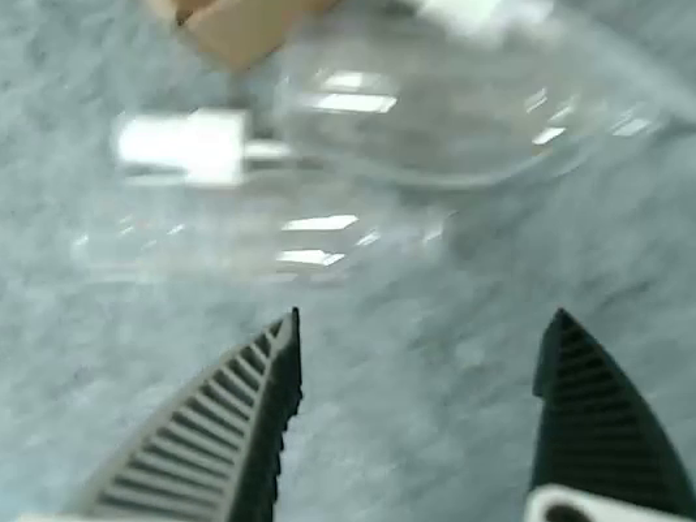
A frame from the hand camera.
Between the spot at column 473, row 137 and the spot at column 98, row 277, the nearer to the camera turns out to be the spot at column 473, row 137.
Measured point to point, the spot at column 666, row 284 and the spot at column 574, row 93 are 67 millimetres apart.
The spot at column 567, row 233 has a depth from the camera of 187 millimetres.
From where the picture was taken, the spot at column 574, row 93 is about 183 millimetres away.
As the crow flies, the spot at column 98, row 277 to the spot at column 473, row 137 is 143 millimetres.
